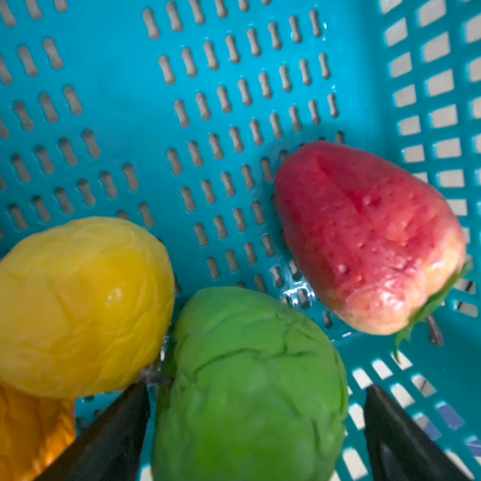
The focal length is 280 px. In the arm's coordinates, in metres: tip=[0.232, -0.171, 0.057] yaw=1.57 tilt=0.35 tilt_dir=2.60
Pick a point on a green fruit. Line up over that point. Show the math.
Green fruit: pixel (252, 411)
Spot straight below the gripper: (252, 404)
Gap right in the image ≈ -0.005 m
Gap up in the image ≈ 0.016 m, after correcting for the viewing angle (in raw pixels, the point is below the landing spot)
Image right, in the arm's axes = (cos(yaw), sin(yaw)) = (cos(1.57), sin(1.57)) = (0.001, 1.000)
Image up, in the arm's axes = (-sin(yaw), cos(yaw)) = (-1.000, 0.001)
Move = gap right * image right + gap up * image up = -0.005 * (0.001, 1.000) + 0.016 * (-1.000, 0.001) = (-0.016, -0.005) m
Goal = tip + move = (0.232, -0.171) + (-0.016, -0.005) = (0.216, -0.176) m
Distance to move = sqrt((-0.016)^2 + (-0.005)^2) = 0.017 m
Lined up before moving (within 0.02 m)? 0.017 < 0.02, so yes
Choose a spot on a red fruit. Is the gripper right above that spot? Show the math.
Red fruit: pixel (375, 239)
Spot straight below the gripper: (252, 404)
Gap right in the image ≈ 0.042 m
Gap up in the image ≈ 0.051 m
Image right, in the arm's axes = (cos(yaw), sin(yaw)) = (cos(1.57), sin(1.57)) = (0.001, 1.000)
Image up, in the arm's axes = (-sin(yaw), cos(yaw)) = (-1.000, 0.001)
Move = gap right * image right + gap up * image up = 0.042 * (0.001, 1.000) + 0.051 * (-1.000, 0.001) = (-0.051, 0.042) m
Goal = tip + move = (0.232, -0.171) + (-0.051, 0.042) = (0.181, -0.129) m
Distance to move = sqrt((-0.051)^2 + 0.042^2) = 0.066 m
Lined up (within 0.02 m)? 0.066 >= 0.02, so no
